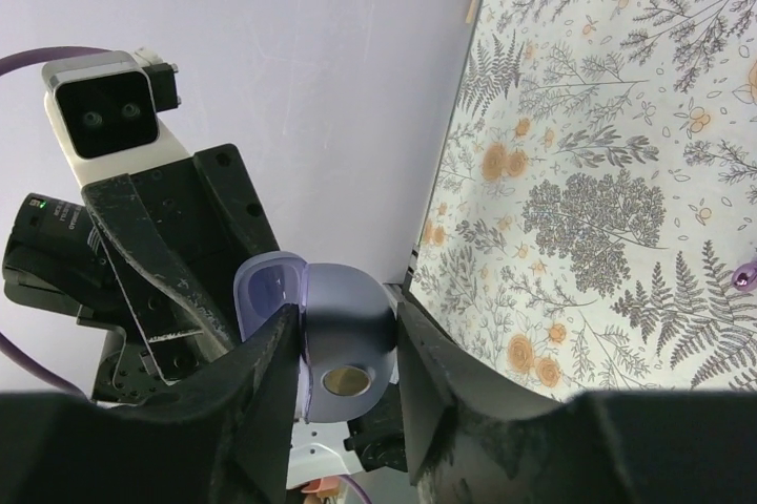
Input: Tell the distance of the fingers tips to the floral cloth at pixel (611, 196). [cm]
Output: 32.3 cm.
